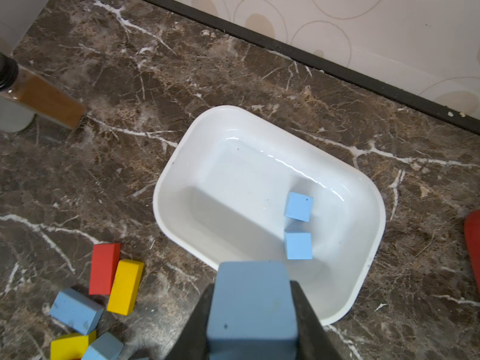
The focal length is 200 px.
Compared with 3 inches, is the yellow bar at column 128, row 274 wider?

No.

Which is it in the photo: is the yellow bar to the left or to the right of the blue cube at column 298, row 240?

Left.

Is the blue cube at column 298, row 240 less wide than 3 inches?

Yes.

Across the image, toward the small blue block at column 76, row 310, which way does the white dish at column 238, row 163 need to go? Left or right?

Left.

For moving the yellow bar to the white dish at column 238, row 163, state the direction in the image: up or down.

Up.

